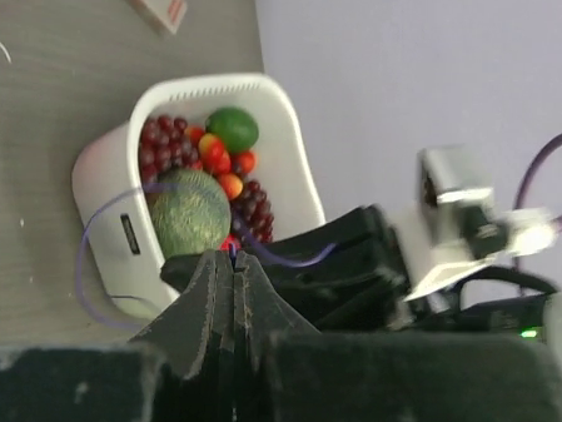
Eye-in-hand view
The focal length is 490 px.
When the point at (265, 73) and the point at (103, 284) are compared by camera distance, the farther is the point at (265, 73).
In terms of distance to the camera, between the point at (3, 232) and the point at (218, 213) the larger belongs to the point at (218, 213).
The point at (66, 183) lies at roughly 56 centimeters from the camera.
